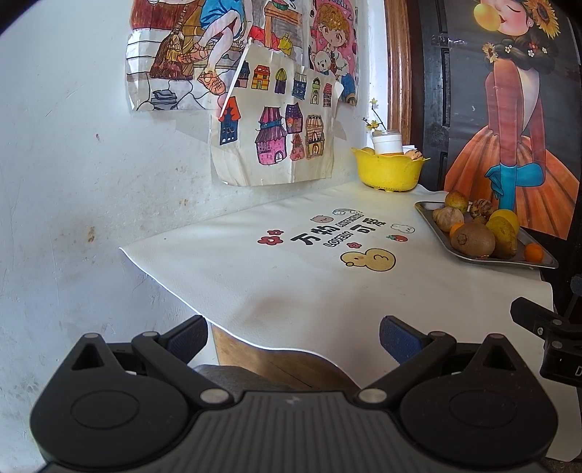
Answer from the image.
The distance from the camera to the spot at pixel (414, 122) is 80.2 centimeters.
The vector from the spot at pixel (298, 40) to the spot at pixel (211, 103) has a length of 26.8 centimeters.
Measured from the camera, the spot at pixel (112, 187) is 27.4 centimeters away.
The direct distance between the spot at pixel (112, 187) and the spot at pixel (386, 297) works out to 33.4 centimeters.
